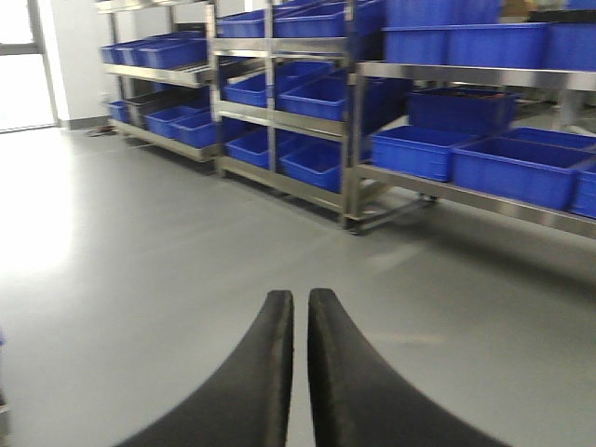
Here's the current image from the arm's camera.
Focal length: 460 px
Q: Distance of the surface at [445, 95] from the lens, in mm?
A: The distance between the lens and the surface at [445, 95] is 2370 millimeters.
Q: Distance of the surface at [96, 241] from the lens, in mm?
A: The distance between the lens and the surface at [96, 241] is 2513 millimeters.
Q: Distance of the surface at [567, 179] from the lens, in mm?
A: The distance between the lens and the surface at [567, 179] is 1670 millimeters.
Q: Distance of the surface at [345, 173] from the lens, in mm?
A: The distance between the lens and the surface at [345, 173] is 2453 millimeters.
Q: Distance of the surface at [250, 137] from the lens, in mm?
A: The distance between the lens and the surface at [250, 137] is 3434 millimeters.
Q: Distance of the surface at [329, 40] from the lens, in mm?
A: The distance between the lens and the surface at [329, 40] is 2305 millimeters.
